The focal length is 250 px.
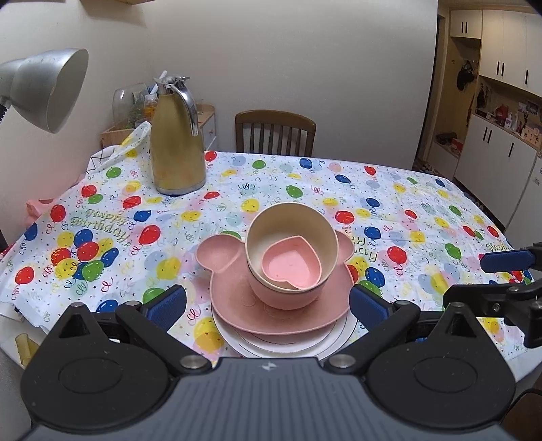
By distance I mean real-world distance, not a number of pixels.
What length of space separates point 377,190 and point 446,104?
2.986 meters

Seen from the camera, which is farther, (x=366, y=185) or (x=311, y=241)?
(x=366, y=185)

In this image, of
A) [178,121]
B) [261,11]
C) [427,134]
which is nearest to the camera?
[178,121]

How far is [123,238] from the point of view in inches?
17.49

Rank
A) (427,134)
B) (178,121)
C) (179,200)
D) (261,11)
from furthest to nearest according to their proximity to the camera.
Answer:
(427,134) → (261,11) → (179,200) → (178,121)

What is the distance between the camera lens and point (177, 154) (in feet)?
1.791

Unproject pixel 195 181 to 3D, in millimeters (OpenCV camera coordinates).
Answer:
(-180, -112, 609)

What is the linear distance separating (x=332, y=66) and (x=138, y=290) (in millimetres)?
1372

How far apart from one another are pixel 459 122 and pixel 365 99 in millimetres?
2326

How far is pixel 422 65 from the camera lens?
3.537 ft

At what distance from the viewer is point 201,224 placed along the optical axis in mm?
482

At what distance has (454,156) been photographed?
2298 millimetres

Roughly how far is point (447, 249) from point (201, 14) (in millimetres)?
1482

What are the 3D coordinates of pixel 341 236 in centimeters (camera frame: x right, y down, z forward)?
(12.1, 1.7, 40.5)

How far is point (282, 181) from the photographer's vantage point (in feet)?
2.179

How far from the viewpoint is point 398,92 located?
47.42 inches

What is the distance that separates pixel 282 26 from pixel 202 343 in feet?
4.599

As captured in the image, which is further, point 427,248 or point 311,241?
point 427,248

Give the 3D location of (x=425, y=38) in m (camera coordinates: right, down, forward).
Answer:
(0.930, -1.104, 0.964)

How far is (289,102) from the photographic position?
1.285 metres

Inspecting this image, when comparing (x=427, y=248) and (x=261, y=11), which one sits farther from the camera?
(x=261, y=11)

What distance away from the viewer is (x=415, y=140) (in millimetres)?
1386

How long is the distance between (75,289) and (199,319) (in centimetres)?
22.8
